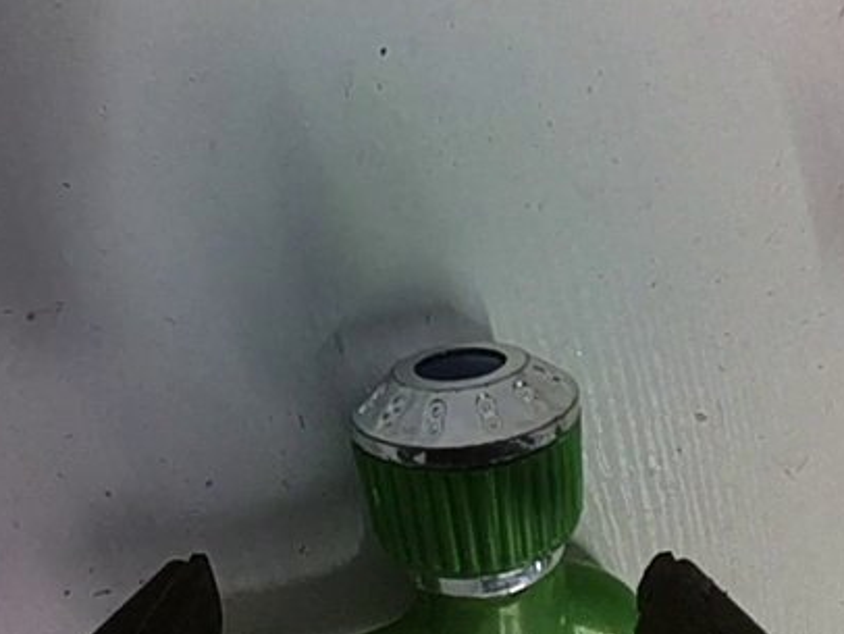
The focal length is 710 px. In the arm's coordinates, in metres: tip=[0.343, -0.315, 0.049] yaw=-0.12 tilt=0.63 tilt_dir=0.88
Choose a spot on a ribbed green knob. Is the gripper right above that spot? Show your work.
Ribbed green knob: at (466, 441)
Spot straight below the gripper: (402, 555)
Error right in the picture ≈ 0.008 m
Error up in the picture ≈ 0.020 m
Picture right, in the arm's axes = (cos(yaw), sin(yaw)) = (cos(-0.12), sin(-0.12)) = (0.993, -0.120)
Picture up, in the arm's axes = (-sin(yaw), cos(yaw)) = (0.120, 0.993)
Move = error right × picture right + error up × picture up = 0.008 × (0.993, -0.120) + 0.020 × (0.120, 0.993) = (0.010, 0.019) m
Goal = tip + move = (0.343, -0.315) + (0.010, 0.019) = (0.353, -0.296) m
Length of the move = √(0.010² + 0.019²) = 0.021 m
Lined up (within 0.02 m)? 0.021 ≥ 0.02, so no
